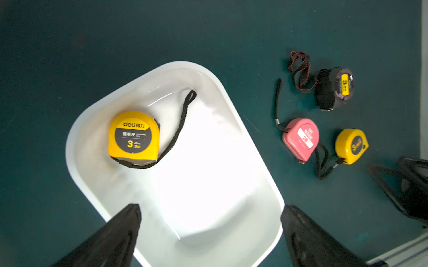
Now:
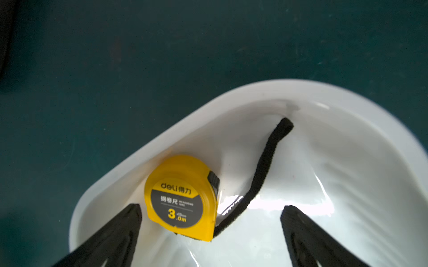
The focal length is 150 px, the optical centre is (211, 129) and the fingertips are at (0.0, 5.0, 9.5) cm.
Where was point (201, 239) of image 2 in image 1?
[149, 160]
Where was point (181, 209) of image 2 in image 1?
[137, 139]
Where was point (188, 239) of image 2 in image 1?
[138, 170]
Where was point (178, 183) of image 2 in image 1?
[135, 121]
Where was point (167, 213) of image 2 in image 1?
[127, 144]
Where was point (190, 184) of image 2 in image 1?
[144, 121]
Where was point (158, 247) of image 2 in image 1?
[115, 178]
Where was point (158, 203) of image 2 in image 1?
[120, 138]
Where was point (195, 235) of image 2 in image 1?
[146, 157]
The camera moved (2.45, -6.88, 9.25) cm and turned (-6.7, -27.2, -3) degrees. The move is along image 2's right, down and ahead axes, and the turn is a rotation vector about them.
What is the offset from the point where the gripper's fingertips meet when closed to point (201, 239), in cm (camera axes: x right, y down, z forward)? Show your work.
In image 1: (149, 160)
Lens distortion: small
Without the rotation = (149, 160) rotated by (6.7, 27.2, 3) degrees = (223, 139)
Disparity in y = 139 - 239 = -100 px
Pixels from centre = 139 - 129 = 10 px
Depth = (focal length * move down - pixels from centre * move ahead) / disparity = (150 * (-6.88) - 10 * 9.25) / (-100) = (-1032 - 92.5) / (-100) = -1124.5 / (-100) = 11.2 cm
Right of the camera ≈ -0.8 cm
Down from the camera ≈ 7.7 cm
Offset = (right, down, depth) - fingertips = (-0.8, 7.7, 11.2) - (0.0, 5.0, 9.5) = (-0.8, 2.7, 1.7) cm
Between the fingers? no
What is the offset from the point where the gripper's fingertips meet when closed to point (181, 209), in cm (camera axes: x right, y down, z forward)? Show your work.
In image 1: (137, 139)
Lens distortion: small
Without the rotation = (137, 139) rotated by (6.7, 27.2, 3) degrees = (214, 119)
Disparity in y = 119 - 209 = -90 px
Pixels from centre = 119 - 129 = -10 px
Depth = (focal length * move down - pixels from centre * move ahead) / disparity = (150 * (-6.88) - (-10) * 9.25) / (-90) = (-1032 - (-92.5)) / (-90) = -939.5 / (-90) = 10.4 cm
Right of the camera ≈ -2.1 cm
Down from the camera ≈ 5.2 cm
Offset = (right, down, depth) - fingertips = (-2.1, 5.2, 10.4) - (0.0, 5.0, 9.5) = (-2.1, 0.2, 0.9) cm
Between the fingers? maybe
